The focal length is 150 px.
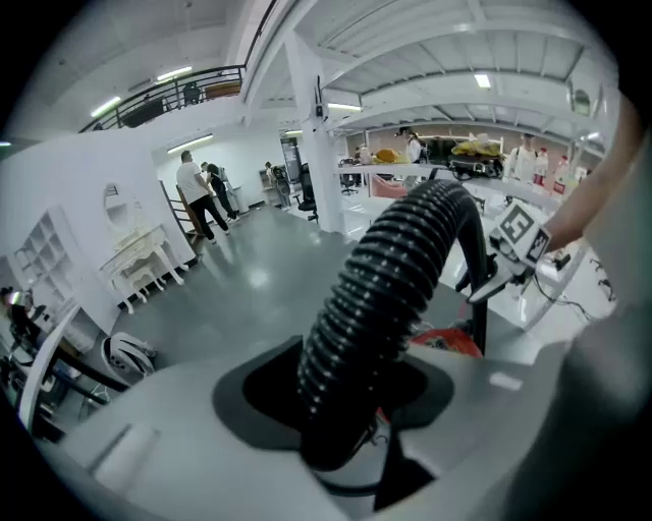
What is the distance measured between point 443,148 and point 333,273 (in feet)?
19.35

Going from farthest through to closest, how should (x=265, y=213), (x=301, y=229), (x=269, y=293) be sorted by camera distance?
(x=265, y=213) → (x=301, y=229) → (x=269, y=293)

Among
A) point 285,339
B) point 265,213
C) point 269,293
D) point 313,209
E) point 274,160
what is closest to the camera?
point 285,339

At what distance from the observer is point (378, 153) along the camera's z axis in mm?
1274

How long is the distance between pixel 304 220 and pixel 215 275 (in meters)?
1.57

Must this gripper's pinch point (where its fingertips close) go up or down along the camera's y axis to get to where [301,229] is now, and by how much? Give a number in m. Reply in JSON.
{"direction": "up", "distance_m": 0.509}

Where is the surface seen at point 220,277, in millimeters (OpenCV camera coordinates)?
(-1219, 185, 1491)

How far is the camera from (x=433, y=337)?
12.83 inches

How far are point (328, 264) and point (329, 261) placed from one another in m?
0.05

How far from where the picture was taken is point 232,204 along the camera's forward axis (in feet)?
12.11

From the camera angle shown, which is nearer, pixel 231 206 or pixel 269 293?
pixel 269 293

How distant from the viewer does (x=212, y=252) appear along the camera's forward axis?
2079mm

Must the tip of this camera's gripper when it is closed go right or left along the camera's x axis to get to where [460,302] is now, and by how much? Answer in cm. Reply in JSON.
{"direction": "right", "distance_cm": 85.5}

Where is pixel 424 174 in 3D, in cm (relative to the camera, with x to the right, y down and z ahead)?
(58.0, -53.6, 79.6)

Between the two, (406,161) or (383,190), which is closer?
(406,161)

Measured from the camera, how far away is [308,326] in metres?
0.91

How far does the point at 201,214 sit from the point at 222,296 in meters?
2.14

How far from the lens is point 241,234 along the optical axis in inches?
98.31

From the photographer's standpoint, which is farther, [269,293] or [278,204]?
[278,204]

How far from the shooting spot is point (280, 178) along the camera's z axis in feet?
12.55

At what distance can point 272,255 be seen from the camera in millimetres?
1694

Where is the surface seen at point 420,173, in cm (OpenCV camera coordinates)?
(56.8, -55.5, 82.1)

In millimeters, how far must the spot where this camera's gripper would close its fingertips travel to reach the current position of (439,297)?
1095

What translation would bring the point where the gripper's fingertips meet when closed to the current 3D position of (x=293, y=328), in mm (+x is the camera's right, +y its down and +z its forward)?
(-239, 373, 799)

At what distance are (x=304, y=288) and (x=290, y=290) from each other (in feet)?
0.36

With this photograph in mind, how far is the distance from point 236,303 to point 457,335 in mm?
1394

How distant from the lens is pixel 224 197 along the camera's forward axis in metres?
3.11
